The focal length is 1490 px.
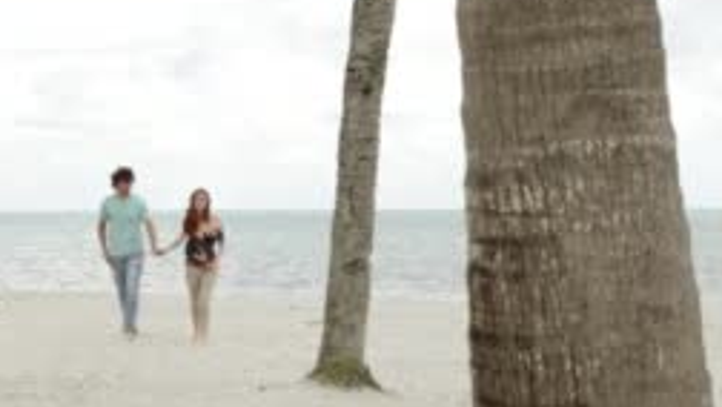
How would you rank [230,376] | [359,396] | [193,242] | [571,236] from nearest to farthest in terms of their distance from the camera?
1. [571,236]
2. [359,396]
3. [230,376]
4. [193,242]

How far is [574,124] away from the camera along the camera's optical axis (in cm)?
387

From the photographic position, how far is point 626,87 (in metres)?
3.90

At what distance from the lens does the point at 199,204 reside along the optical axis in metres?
17.1

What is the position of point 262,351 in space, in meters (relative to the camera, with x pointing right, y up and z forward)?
(-1.17, -1.75, 17.60)

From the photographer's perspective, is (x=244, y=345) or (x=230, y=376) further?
(x=244, y=345)

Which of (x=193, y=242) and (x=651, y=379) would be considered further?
(x=193, y=242)

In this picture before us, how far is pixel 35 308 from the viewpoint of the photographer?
25.6 metres

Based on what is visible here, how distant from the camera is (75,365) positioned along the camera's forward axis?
1506cm

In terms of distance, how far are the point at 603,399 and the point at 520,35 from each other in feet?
3.19

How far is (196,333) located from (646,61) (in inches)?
586

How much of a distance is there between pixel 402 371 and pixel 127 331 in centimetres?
484

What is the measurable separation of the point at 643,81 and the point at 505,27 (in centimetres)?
39

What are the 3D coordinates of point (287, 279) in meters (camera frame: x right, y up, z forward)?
(-2.61, -2.71, 52.92)

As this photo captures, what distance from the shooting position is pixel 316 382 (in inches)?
472

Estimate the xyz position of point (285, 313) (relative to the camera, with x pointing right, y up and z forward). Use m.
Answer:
(-1.32, -1.92, 25.78)

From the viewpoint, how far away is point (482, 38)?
157 inches

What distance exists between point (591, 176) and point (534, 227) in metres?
0.20

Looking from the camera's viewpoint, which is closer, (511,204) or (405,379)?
(511,204)

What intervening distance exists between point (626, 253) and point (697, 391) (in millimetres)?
458

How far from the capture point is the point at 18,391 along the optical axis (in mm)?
11119

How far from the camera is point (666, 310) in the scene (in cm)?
396

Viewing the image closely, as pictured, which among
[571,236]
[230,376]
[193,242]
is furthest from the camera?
[193,242]
